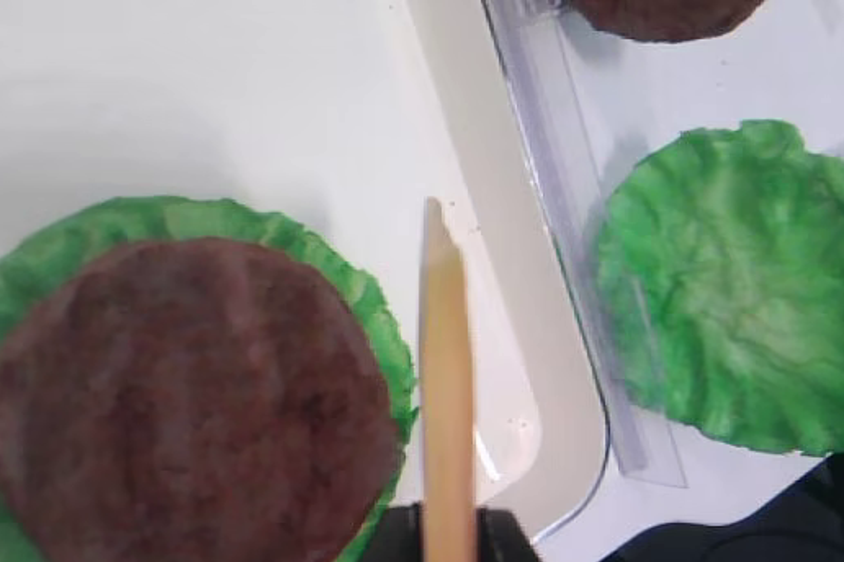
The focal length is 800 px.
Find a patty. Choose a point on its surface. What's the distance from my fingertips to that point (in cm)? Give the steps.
Where the fingertips would meet: pixel (450, 541), depth ≈ 12.1 cm
Patty: pixel (192, 432), depth ≈ 18.1 cm
Ahead = object depth - fingertip depth = 18.1 - 12.1 = 6.0 cm
Right of the fingertips ≈ -5.8 cm
Down from the fingertips ≈ -1.1 cm
Total distance = √(ahead² + right² + down²) = √(6.0² + (-5.8)² + (-1.1)²) = 8.4 cm
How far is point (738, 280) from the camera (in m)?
0.26
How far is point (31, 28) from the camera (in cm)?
19.9
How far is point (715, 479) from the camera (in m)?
0.33
